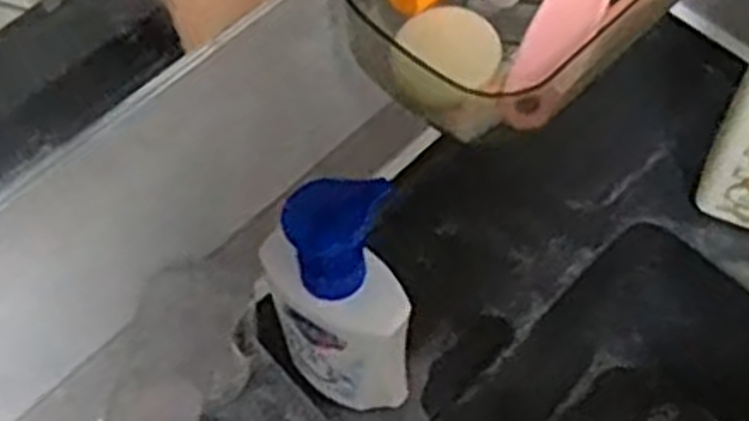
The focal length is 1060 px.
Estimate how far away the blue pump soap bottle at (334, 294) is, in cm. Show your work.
Edges: (321, 178), (358, 412)
True size ≈ 10.9 cm
Size in pixels = √((358 − 321)² + (412 − 178)²) = 237 px
Distance from the camera = focal length × true size ÷ size in pixels = 1060 × 10.9 ÷ 237 = 48.8 cm
